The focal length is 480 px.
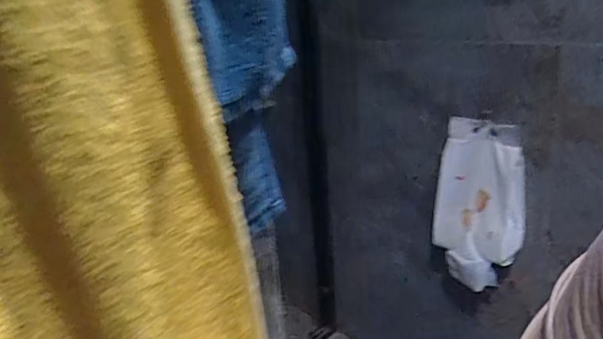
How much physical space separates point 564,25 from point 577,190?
40.1cm

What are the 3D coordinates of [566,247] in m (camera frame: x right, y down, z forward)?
(0.670, 0.198, 1.214)

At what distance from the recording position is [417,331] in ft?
5.374

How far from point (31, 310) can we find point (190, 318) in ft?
0.201

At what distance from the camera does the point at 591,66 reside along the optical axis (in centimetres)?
99.7

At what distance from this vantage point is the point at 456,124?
1277 mm

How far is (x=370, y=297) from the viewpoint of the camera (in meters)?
1.772

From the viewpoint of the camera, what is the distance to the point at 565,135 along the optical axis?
1133mm

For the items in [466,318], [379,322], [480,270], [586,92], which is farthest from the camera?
[379,322]

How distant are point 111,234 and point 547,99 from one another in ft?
3.805

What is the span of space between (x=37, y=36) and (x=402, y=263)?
1.511 m

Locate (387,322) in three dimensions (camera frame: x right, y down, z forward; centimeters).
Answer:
(31.4, 55.7, 174.9)

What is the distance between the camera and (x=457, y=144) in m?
1.282

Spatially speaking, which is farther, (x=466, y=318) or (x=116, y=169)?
(x=466, y=318)

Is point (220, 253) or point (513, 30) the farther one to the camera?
point (513, 30)

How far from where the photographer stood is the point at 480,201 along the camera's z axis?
125.4 cm

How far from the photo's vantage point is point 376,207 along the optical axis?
5.292ft

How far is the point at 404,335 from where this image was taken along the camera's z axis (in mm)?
1699

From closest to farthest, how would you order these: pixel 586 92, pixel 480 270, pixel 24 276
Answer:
pixel 24 276, pixel 586 92, pixel 480 270

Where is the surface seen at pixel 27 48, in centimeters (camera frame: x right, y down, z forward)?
(-7.7, -3.4, 13.5)

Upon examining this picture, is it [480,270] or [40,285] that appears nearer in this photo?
[40,285]

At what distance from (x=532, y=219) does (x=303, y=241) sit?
0.793 meters

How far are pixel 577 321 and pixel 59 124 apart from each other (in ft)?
0.857
